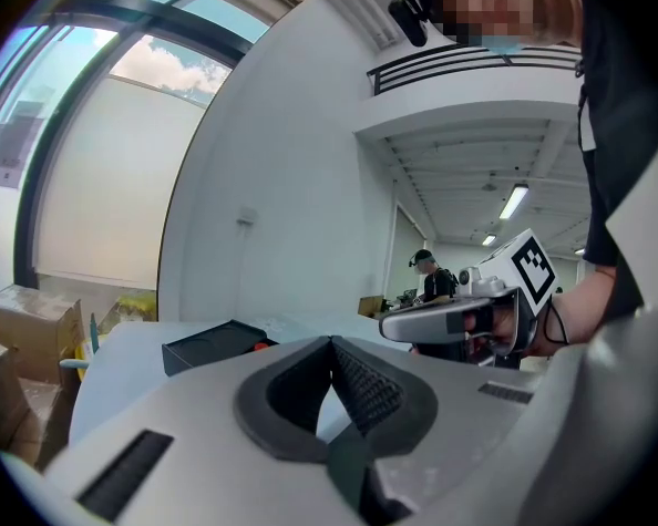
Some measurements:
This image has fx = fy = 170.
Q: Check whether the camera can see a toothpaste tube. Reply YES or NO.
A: NO
Q: At which pixel can you see any box, and how far away, in meters? If something is missing from the image, reply "null".
A: (x=208, y=344), 0.34 m
